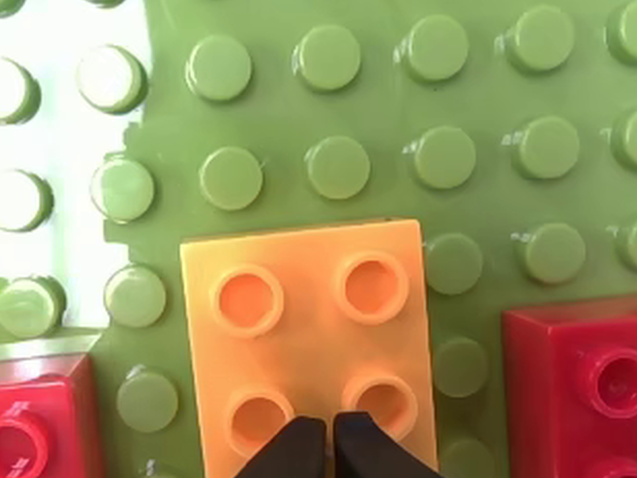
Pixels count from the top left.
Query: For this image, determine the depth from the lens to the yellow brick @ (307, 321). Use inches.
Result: Roughly 4 inches from the viewpoint.
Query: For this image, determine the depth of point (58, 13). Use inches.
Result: Roughly 4 inches from the viewpoint.
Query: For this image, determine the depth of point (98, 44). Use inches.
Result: Roughly 4 inches from the viewpoint.
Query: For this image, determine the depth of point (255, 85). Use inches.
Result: Roughly 4 inches from the viewpoint.
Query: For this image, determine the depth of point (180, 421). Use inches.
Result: Roughly 4 inches from the viewpoint.
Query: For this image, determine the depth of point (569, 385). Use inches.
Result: Roughly 4 inches from the viewpoint.
